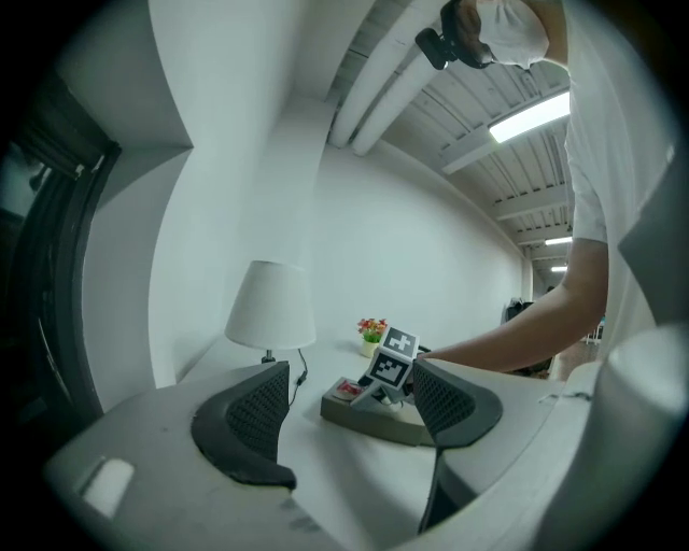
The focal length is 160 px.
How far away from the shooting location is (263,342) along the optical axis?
0.871ft

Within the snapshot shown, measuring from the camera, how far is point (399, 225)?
149.8cm

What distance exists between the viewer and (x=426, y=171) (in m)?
1.63

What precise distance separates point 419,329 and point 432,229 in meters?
1.11

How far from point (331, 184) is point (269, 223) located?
2.204ft

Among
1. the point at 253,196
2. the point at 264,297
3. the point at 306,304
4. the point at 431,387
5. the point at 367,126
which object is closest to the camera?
the point at 431,387

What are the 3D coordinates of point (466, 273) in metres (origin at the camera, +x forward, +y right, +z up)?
(1.932, 1.598, 0.045)

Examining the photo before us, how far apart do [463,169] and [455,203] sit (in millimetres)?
573

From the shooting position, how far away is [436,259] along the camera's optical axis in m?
1.69

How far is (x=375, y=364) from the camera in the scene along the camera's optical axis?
0.25m

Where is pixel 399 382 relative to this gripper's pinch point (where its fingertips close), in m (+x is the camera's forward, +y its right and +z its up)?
(0.125, 0.076, -0.121)

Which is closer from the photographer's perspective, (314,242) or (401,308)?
(314,242)

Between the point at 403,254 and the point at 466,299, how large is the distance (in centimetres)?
128.1

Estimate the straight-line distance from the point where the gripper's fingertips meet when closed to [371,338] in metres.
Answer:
0.73

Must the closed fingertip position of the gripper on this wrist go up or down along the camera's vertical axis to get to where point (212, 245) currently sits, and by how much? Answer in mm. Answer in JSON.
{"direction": "up", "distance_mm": 181}

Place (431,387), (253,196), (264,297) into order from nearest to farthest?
(431,387) → (264,297) → (253,196)

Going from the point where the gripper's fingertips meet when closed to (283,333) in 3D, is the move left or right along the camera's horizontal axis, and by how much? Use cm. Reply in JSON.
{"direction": "left", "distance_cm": 13.2}

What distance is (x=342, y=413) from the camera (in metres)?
0.31

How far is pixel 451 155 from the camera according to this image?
1.50 m

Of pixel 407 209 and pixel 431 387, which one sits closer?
pixel 431 387

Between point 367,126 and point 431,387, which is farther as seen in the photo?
point 367,126

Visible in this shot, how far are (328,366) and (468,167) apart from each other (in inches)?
111.35

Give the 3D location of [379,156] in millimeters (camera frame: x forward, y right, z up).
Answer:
(1443, 315, 1250)

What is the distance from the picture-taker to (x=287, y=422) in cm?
29.4

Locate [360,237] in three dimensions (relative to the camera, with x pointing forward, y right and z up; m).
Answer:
(1.336, 0.094, 0.335)

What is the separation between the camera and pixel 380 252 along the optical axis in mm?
1409

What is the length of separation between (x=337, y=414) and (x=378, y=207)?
4.893ft
